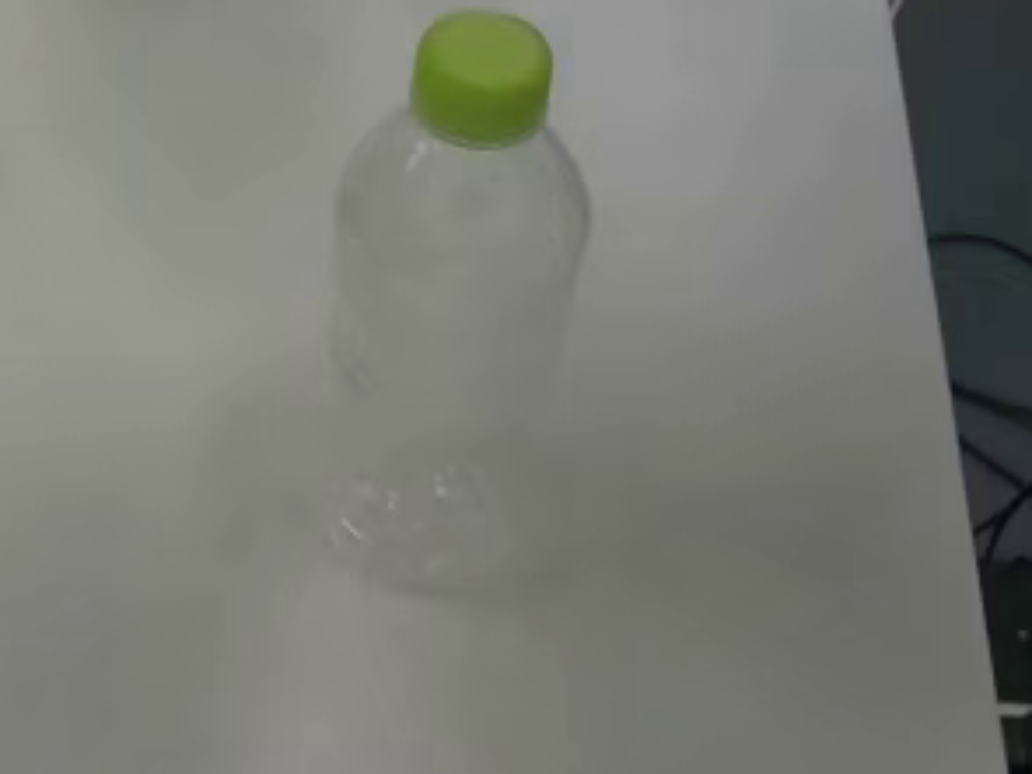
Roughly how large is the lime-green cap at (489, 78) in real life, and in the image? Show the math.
Physical span ≈ 3.0 cm
Opposite edges: (414, 78), (550, 78)
Apparent span = 550 − 414 = 136 px
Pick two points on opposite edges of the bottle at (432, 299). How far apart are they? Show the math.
Physical span ≈ 6.0 cm
Opposite edges: (337, 297), (568, 304)
Apparent span = √((568 − 337)² + (304 − 297)²) = 231 px
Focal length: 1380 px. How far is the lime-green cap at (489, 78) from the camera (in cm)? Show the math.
Depth = focal length × physical span ÷ apparent span = 1380 × 3.0 ÷ 136 = 30.4 cm
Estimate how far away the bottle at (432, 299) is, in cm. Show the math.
Depth = focal length × physical span ÷ apparent span = 1380 × 6.0 ÷ 231 = 35.8 cm
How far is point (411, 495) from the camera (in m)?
0.488
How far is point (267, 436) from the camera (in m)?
0.500
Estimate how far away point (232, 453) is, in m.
0.496
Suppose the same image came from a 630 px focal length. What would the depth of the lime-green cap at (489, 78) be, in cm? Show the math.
Depth = focal length × physical span ÷ apparent span = 630 × 3.0 ÷ 136 = 13.9 cm
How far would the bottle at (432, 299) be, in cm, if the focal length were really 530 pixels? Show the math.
Depth = focal length × physical span ÷ apparent span = 530 × 6.0 ÷ 231 = 13.8 cm
